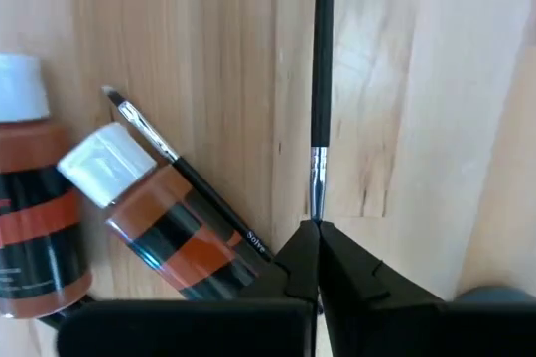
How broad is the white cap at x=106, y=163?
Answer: 25 millimeters
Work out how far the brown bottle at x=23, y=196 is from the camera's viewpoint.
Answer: 113 millimeters
